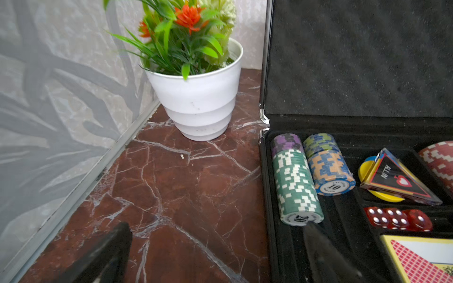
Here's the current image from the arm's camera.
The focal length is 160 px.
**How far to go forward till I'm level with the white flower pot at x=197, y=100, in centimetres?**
12.1

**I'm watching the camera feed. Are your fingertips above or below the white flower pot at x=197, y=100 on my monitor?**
below

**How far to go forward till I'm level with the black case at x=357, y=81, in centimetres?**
15.8

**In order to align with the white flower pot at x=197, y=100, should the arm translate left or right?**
left

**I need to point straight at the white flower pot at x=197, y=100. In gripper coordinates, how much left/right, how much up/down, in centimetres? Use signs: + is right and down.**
-3.2, -4.4

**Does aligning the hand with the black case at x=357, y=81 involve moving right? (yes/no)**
yes

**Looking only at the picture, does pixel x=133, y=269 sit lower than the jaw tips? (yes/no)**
yes

